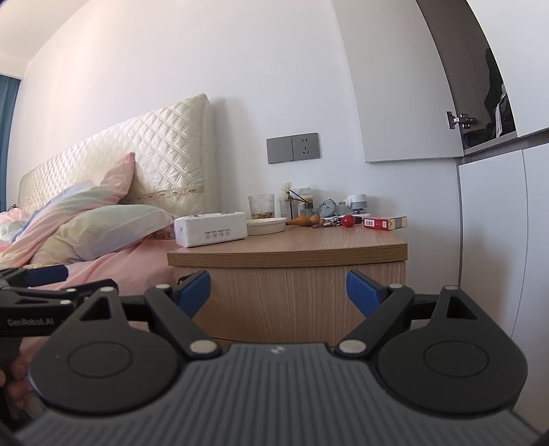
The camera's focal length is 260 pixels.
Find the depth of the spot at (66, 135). That's 112.1 cm.
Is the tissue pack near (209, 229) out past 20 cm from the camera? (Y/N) Y
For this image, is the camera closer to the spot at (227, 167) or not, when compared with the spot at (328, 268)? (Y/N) N
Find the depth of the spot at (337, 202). Maybe 81.0 cm.
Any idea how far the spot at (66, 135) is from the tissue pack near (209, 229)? Around 144.3 cm, point to point.
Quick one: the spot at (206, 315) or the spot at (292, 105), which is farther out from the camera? The spot at (292, 105) is farther.
